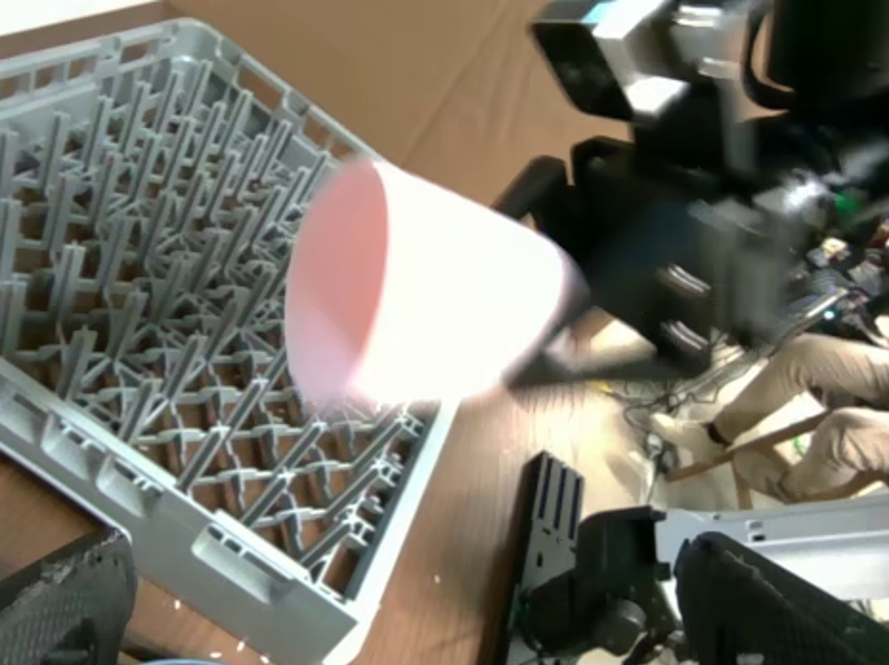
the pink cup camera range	17 cm
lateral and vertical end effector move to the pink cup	1 cm right, then 1 cm up
